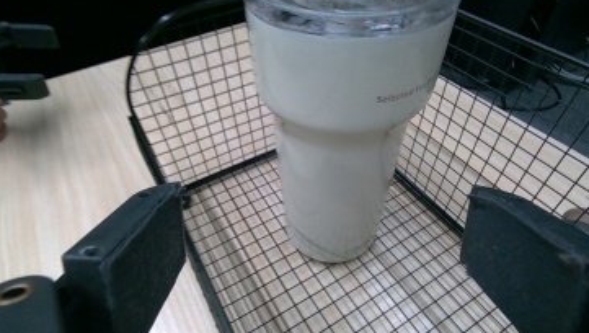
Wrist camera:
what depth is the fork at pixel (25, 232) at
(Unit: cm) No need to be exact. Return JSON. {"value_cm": null}
